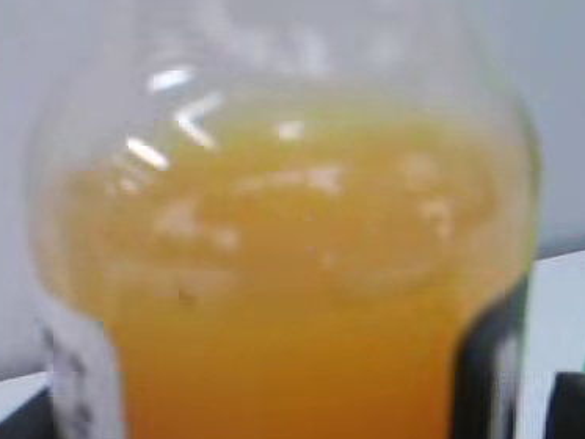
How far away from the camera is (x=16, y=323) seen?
273 millimetres

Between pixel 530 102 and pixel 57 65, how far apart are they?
0.197 m

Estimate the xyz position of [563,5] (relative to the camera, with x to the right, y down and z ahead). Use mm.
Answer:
(113, -89, 320)

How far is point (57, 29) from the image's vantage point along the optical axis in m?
0.246

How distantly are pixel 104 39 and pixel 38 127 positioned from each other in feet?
0.121

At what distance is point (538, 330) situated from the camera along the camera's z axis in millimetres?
302

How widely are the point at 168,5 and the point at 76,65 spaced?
40 millimetres

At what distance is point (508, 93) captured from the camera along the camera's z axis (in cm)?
33.0

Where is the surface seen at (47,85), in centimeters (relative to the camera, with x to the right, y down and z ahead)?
(-7.9, -4.3, 25.2)

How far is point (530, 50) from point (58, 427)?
27.5 cm

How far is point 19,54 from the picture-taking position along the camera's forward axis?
24.4cm

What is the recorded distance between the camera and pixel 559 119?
0.342m

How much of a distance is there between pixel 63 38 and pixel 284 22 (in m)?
0.083

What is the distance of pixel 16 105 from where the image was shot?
25.1cm

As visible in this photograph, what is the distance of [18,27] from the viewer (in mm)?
241

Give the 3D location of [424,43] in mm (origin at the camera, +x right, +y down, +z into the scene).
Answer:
(53, -71, 309)

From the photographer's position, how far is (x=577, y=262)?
36.3cm
